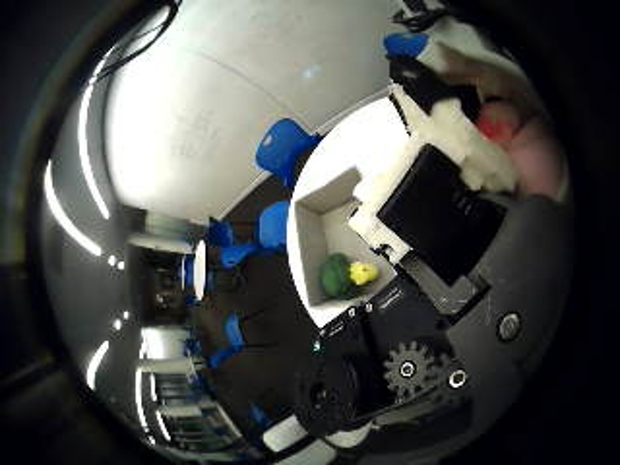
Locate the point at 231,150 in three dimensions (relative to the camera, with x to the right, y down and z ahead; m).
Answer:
(-1.142, -1.181, 1.853)

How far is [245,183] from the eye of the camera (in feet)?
8.60

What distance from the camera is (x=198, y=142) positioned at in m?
1.54

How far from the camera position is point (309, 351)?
1306 millimetres

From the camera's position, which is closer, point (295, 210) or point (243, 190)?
point (295, 210)

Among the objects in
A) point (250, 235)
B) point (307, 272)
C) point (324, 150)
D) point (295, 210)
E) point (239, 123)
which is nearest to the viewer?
point (307, 272)

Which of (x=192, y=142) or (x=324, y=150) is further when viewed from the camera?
(x=192, y=142)

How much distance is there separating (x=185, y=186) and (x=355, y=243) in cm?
337.3

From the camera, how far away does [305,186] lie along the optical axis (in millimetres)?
682

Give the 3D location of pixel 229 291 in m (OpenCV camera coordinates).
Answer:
(-1.500, 1.202, 2.445)

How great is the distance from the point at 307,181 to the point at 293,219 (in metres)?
0.20

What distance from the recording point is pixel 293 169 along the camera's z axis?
1.16 metres

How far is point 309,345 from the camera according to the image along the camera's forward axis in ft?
4.35

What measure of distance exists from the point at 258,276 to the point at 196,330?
5.46m

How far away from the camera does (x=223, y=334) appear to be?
257.1 centimetres

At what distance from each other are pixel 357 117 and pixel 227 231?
192.5 cm

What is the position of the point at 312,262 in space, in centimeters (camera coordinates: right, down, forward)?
(1.5, 10.2, 43.5)

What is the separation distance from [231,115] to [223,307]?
357.7 centimetres

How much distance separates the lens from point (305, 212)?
1.635 feet

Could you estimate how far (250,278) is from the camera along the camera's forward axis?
2.23 metres

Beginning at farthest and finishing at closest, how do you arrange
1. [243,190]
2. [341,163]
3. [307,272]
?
[243,190], [341,163], [307,272]

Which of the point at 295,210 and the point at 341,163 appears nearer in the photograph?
the point at 295,210

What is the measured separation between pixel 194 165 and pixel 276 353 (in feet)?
10.32
